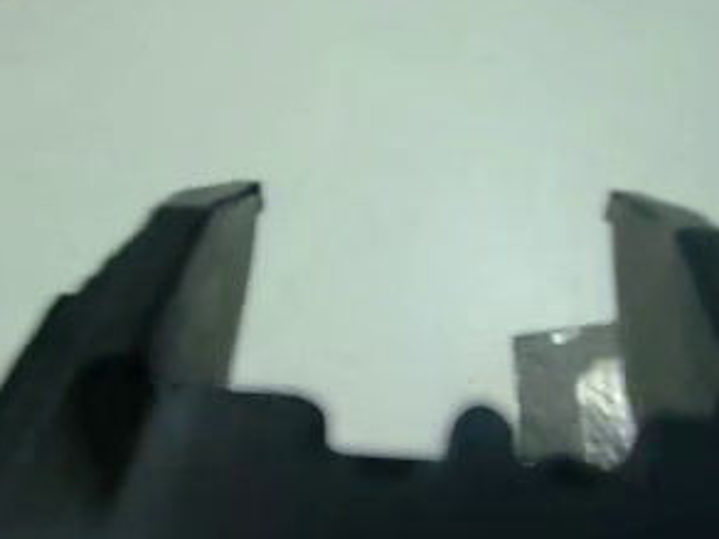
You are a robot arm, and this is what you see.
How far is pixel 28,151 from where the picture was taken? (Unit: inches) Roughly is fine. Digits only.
16
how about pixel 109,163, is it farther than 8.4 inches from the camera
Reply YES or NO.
YES
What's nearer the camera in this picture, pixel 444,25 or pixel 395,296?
pixel 395,296
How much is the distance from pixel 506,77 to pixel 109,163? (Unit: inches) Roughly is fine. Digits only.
8
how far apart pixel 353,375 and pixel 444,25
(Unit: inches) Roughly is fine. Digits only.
7
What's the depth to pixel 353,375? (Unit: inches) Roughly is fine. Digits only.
10
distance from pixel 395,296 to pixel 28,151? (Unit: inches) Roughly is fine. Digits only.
10
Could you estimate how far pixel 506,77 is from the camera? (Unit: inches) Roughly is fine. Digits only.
12
